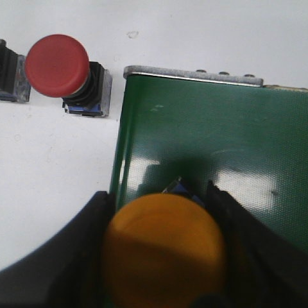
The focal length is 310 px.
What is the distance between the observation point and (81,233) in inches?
3.52

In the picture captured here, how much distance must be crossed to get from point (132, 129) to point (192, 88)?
42 millimetres

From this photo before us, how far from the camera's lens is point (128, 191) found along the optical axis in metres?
0.18

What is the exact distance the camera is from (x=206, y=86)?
6.97 inches

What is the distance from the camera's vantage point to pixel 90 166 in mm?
253

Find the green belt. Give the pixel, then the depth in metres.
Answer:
(242, 141), 0.174 metres

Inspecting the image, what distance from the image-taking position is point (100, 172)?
252 mm

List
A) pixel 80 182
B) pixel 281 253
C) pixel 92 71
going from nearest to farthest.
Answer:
pixel 281 253 → pixel 92 71 → pixel 80 182

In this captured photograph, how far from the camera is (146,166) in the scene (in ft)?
0.58

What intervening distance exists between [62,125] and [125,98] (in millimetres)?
94

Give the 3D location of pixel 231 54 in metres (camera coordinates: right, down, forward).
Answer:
(0.062, -0.080, 0.249)

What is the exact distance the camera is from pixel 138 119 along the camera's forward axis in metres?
0.18

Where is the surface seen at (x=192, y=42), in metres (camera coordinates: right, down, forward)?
(0.031, -0.091, 0.253)

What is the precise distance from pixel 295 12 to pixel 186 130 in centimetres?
15.3

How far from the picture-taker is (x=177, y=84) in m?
0.18

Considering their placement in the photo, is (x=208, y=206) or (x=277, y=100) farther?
(x=277, y=100)

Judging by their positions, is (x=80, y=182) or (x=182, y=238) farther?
(x=80, y=182)

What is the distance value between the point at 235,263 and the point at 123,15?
0.749 feet

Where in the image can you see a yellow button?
(162, 247)
